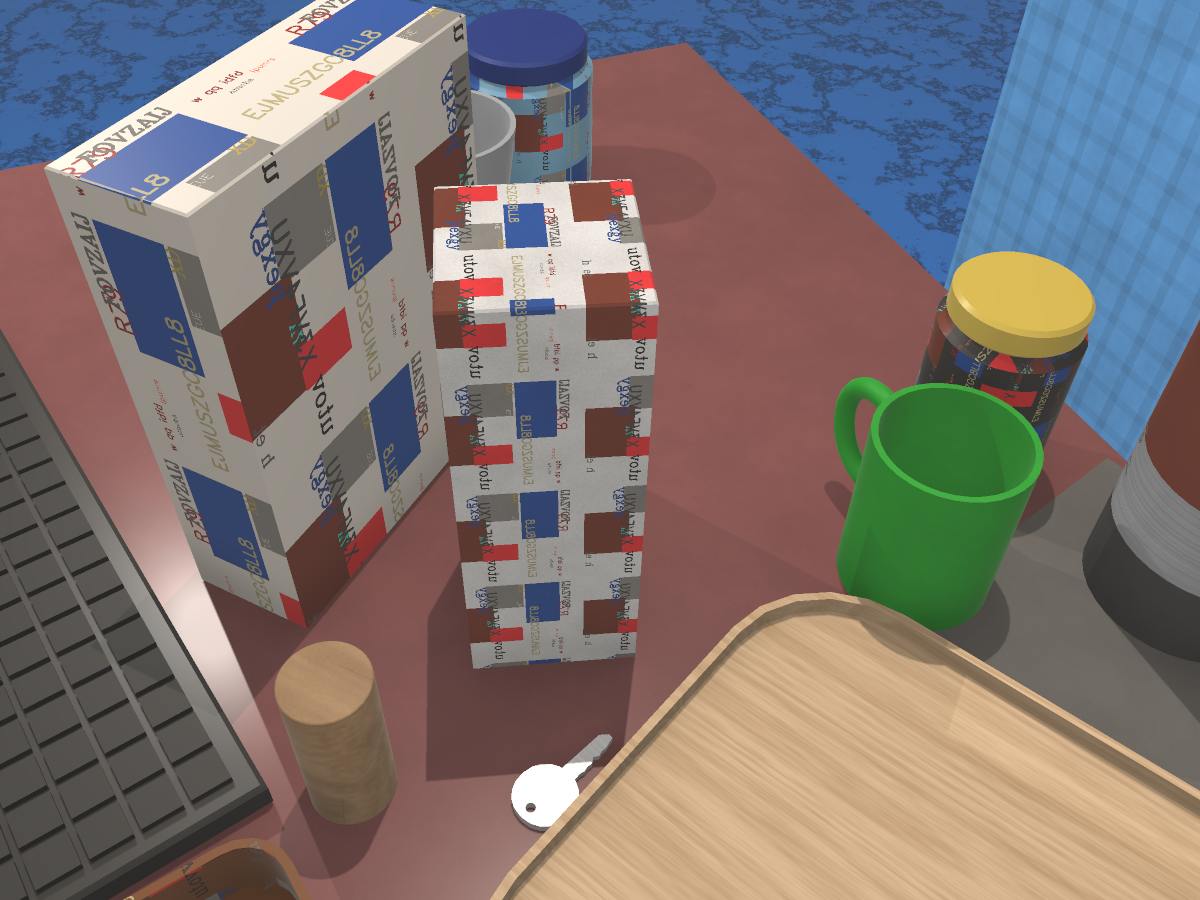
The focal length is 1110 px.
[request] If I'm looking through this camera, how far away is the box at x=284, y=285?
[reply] 392 mm.
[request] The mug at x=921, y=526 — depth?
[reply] 450 mm.
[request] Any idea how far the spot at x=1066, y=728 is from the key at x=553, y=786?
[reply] 209 mm.
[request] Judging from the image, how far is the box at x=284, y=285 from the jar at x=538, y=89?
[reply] 320 mm.
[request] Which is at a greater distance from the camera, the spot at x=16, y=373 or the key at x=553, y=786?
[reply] The spot at x=16, y=373.
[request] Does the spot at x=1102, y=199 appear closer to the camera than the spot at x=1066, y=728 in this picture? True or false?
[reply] False.
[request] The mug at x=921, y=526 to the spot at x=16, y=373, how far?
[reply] 461 mm.
